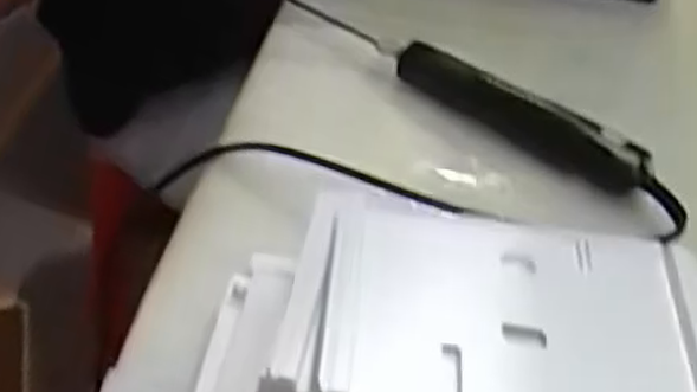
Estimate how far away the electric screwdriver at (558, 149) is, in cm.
61.8
